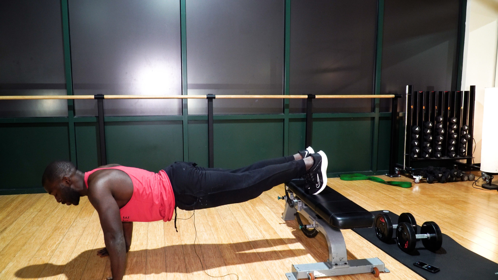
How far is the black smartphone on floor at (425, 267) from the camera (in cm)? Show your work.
Endpoints: (414, 262), (438, 271)
Actual size: about 14.2 cm
Size in the image = sqrt((438 - 414)^2 + (271 - 262)^2) = 26 px
Focal length: about 340 px
Depth = focal length * actual size / size in the image = 340 * 14.2 / 26 = 185.7 cm
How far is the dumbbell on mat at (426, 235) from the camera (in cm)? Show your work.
Endpoints: (396, 237), (442, 237)
Actual size: about 27.8 cm
Size in the image = 442 - 396 = 46 px
Depth = focal length * actual size / size in the image = 340 * 27.8 / 46 = 205.5 cm
